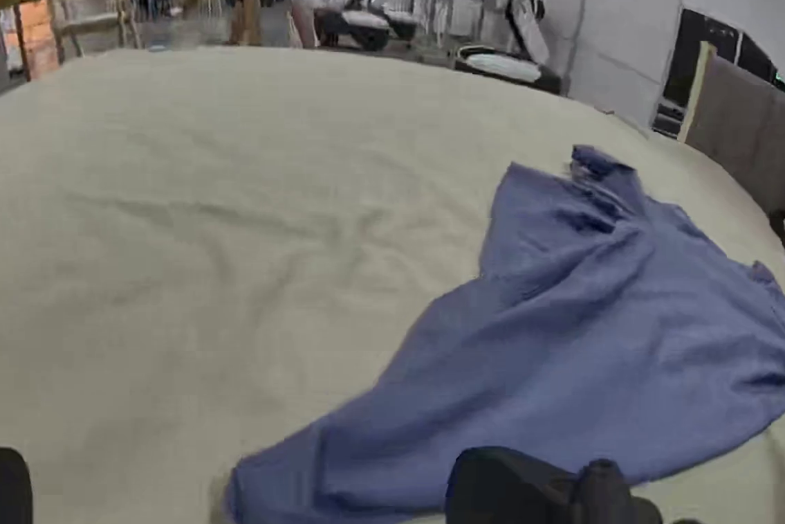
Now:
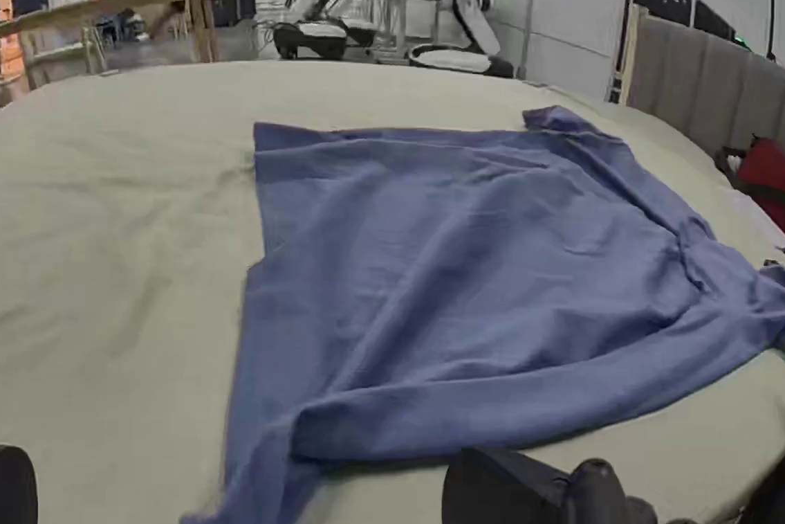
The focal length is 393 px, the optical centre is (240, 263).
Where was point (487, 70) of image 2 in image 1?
[537, 81]
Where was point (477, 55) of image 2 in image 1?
[527, 64]
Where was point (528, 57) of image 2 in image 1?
[573, 68]
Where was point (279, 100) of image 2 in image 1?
[373, 108]
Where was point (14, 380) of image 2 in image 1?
out of view
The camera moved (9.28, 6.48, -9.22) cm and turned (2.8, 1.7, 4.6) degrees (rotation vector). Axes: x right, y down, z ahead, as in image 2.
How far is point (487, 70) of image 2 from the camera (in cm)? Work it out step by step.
Match in image 1: (537, 81)
Lens distortion: too large to triangulate
Estimated depth: about 199.2 cm
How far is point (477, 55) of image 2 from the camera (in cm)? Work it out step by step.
Match in image 1: (527, 64)
Lens distortion: too large to triangulate
Estimated depth: about 203.7 cm
